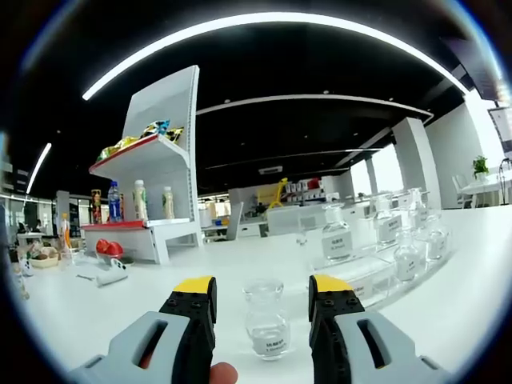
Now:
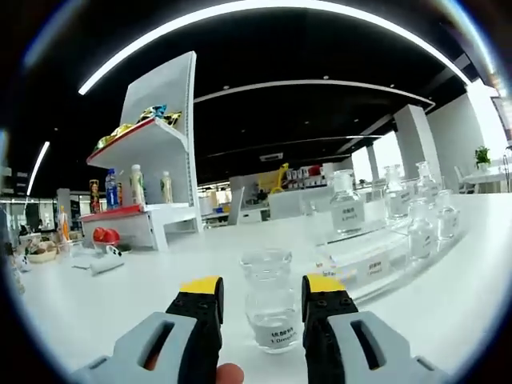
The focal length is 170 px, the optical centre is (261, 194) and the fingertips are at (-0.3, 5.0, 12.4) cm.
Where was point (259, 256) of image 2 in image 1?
[257, 286]
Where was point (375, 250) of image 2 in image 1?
[361, 274]
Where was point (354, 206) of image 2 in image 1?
[343, 237]
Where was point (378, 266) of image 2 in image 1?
[361, 290]
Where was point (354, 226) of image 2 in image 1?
[343, 253]
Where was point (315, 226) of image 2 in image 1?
[307, 252]
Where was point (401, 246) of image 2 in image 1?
[385, 271]
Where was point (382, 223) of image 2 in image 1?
[370, 249]
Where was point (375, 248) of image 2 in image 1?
[361, 273]
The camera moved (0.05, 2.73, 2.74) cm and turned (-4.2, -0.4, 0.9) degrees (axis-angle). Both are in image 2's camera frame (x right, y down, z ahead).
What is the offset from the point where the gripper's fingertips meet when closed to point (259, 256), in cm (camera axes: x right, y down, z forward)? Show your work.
Match in image 1: (257, 286)
Lens distortion: too large to triangulate
Depth ~ 11.6 cm
Right of the camera ~ -0.1 cm
Down from the camera ~ 4.5 cm
Offset = (right, down, depth) - fingertips = (-0.1, 4.5, 11.6) - (-0.3, 5.0, 12.4) = (0.2, -0.5, -0.8) cm
Between the fingers? yes
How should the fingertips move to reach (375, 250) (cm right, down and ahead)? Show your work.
Match in image 1: (361, 274)
Lens distortion: too large to triangulate
Depth ~ 15.9 cm
Right of the camera ~ 13.5 cm
Down from the camera ~ 6.6 cm
Offset = (right, down, depth) - fingertips = (13.5, 6.6, 15.9) - (-0.3, 5.0, 12.4) = (13.8, 1.6, 3.5) cm
Between the fingers? no
